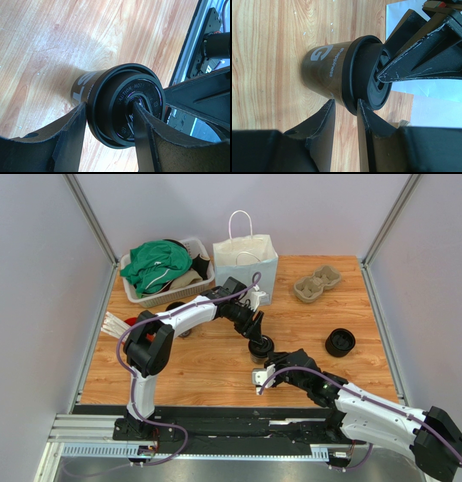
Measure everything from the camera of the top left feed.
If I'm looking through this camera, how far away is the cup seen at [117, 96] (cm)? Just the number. 13.1
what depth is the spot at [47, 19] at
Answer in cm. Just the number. 18.8
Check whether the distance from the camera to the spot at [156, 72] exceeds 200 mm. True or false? True
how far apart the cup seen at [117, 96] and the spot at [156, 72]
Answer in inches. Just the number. 8.3
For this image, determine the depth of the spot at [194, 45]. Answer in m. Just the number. 0.389
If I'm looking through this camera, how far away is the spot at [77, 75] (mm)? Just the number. 221
